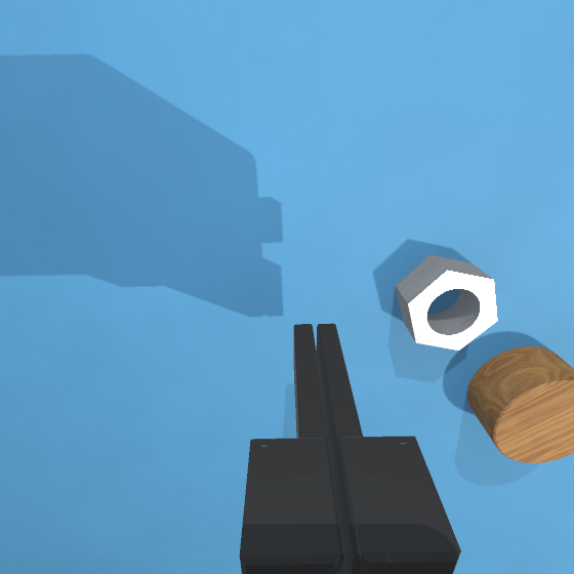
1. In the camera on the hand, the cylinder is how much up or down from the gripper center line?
down: 0.030 m
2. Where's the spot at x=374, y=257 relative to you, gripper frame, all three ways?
right: 0.026 m, up: 0.024 m, forward: 0.028 m
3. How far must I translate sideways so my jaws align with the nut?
right: 0.062 m
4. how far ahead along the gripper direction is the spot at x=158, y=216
approximately 0.028 m
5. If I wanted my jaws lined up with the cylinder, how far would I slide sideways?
right: 0.088 m
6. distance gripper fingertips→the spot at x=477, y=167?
approximately 0.089 m
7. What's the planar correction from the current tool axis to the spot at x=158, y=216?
left: 0.059 m, up: 0.041 m
